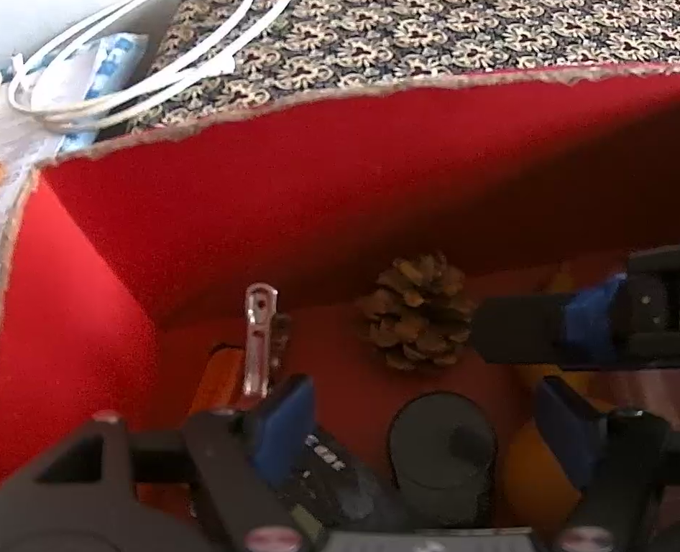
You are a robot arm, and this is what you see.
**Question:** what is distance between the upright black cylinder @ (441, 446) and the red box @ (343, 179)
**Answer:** around 109 mm

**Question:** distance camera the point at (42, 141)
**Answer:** around 387 mm

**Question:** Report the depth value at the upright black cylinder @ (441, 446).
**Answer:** around 201 mm

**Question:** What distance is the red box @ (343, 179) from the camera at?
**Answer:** around 193 mm

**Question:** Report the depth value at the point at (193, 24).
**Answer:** around 437 mm

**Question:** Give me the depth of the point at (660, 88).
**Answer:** around 161 mm

